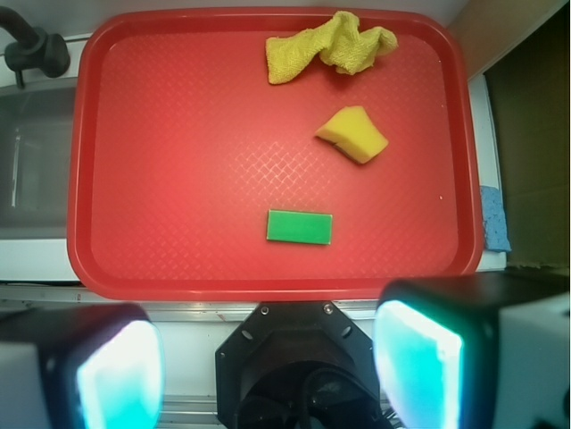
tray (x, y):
[161, 179]
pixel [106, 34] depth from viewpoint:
302 mm
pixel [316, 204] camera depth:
298 mm
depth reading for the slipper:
not in the image
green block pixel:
[300, 227]
